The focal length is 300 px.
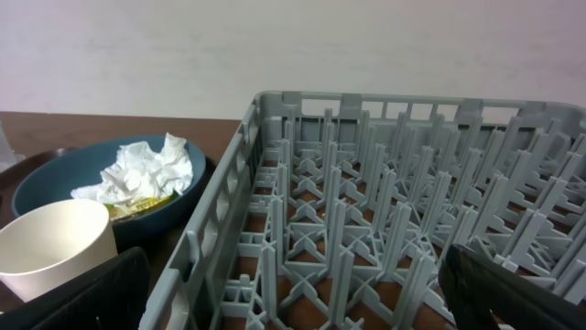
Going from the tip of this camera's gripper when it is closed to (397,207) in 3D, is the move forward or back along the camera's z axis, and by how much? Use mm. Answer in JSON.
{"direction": "forward", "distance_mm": 153}

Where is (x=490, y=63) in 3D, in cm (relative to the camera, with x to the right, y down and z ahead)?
(37.1, -18.5, 54.6)

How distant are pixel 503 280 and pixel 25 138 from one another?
2.336 ft

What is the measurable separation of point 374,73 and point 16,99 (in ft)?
2.474

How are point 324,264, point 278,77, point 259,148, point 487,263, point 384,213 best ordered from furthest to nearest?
1. point 278,77
2. point 259,148
3. point 384,213
4. point 324,264
5. point 487,263

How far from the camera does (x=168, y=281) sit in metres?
0.160

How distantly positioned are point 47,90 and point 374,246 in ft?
2.352

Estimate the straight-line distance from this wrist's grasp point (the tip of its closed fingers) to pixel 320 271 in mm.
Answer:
197

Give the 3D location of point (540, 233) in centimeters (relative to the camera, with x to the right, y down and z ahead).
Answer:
(28.2, 7.8, 33.2)

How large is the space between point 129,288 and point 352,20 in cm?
54.8

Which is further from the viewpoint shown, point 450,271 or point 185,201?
point 185,201

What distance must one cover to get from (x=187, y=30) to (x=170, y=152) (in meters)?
0.265

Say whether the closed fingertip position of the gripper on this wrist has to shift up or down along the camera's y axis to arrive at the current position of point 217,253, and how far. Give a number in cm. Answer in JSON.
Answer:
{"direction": "down", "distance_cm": 3.9}

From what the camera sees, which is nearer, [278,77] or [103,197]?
[103,197]

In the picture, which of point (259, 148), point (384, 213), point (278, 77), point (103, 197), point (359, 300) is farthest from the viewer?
point (278, 77)

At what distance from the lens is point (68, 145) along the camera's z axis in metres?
0.518

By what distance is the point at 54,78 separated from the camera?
23.81 inches

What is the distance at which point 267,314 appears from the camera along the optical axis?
0.239 metres

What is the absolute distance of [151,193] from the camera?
14.71 inches

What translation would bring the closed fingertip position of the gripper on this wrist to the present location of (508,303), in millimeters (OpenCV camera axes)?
(51, -2, -27)

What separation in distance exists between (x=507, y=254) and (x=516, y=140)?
0.286 metres

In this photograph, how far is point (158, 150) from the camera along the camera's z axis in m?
0.433

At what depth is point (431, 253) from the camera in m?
0.295

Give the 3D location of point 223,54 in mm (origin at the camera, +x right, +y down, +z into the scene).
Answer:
(-126, -208, 564)

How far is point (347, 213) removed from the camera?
343 millimetres

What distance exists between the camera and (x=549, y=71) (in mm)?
546
